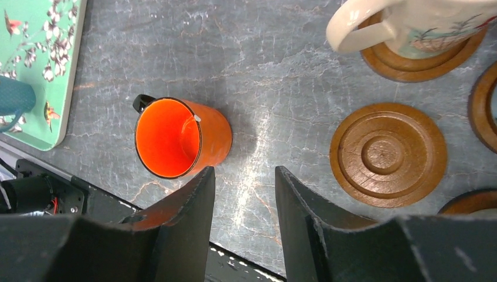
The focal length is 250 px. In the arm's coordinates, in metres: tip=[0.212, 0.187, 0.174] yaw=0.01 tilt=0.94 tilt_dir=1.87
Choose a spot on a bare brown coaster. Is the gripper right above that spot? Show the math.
Bare brown coaster: pixel (387, 148)
Spot straight below the gripper: (297, 156)
Offset right in the picture ~ 0.095 m
Offset up in the picture ~ 0.010 m
Picture right, in the arm's axes = (cos(yaw), sin(yaw)) = (cos(0.01), sin(0.01)) = (1.000, 0.010)
Picture up, in the arm's axes = (-sin(yaw), cos(yaw)) = (-0.010, 1.000)
Move = offset right * picture right + offset up * picture up = 0.095 * (1.000, 0.010) + 0.010 * (-0.010, 1.000) = (0.095, 0.011) m
Goal = tip + move = (0.212, 0.187) + (0.095, 0.011) = (0.307, 0.198) m
Distance to move = sqrt(0.095**2 + 0.011**2) = 0.096 m
Lined up (within 0.02 m)? 0.096 >= 0.02, so no
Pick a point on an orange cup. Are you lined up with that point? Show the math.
Orange cup: pixel (183, 139)
Spot straight below the gripper: (297, 156)
Offset right in the picture ~ -0.148 m
Offset up in the picture ~ 0.021 m
Picture right, in the arm's axes = (cos(yaw), sin(yaw)) = (cos(0.01), sin(0.01)) = (1.000, 0.010)
Picture up, in the arm's axes = (-sin(yaw), cos(yaw)) = (-0.010, 1.000)
Move = offset right * picture right + offset up * picture up = -0.148 * (1.000, 0.010) + 0.021 * (-0.010, 1.000) = (-0.148, 0.020) m
Goal = tip + move = (0.212, 0.187) + (-0.148, 0.020) = (0.064, 0.207) m
Distance to move = sqrt((-0.148)**2 + 0.020**2) = 0.149 m
Lined up (within 0.02 m)? 0.149 >= 0.02, so no
